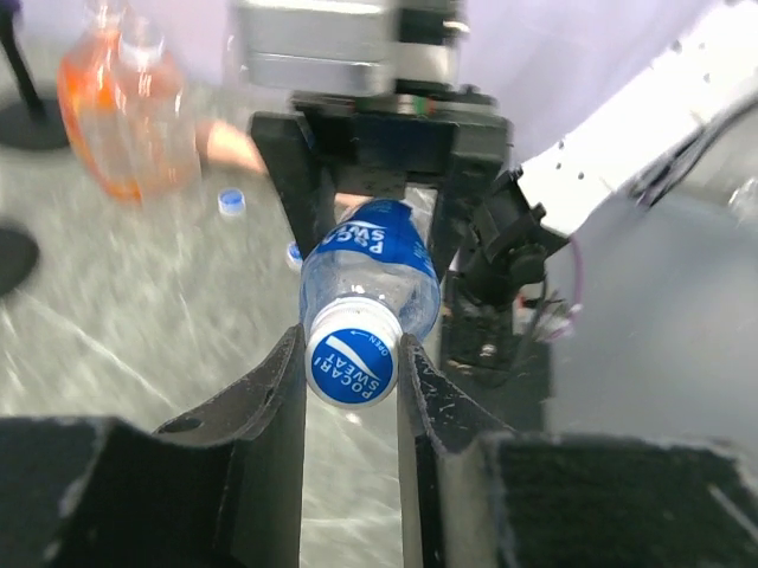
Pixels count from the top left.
Question: Which of the bottle cap at (230, 198) or the blue-labelled bottle at (370, 286) would a ball rolled straight from the camera at constant speed hit first, if aimed at each in turn?
Answer: the blue-labelled bottle

Question: Rejecting the object shown higher in the frame, which of the bottle cap at (230, 198) or the white cap at (353, 342) would be chosen?
Answer: the white cap

Question: From which side should air be blown at the bottle cap at (230, 198) to move it toward the photo's middle, left or right?
Answer: left

Question: Turned a quarter turn clockwise, would the white cap at (353, 342) sit above the bottle cap at (230, 198) in the picture?
Answer: no

